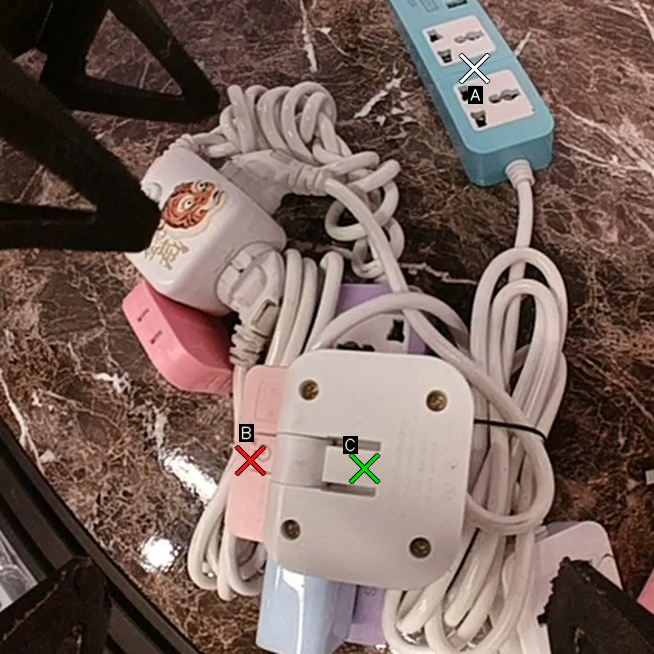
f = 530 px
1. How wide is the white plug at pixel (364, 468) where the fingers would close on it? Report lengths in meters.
0.054
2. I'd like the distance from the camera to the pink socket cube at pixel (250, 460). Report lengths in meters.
0.166
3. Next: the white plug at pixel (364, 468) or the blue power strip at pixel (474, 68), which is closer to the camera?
white plug
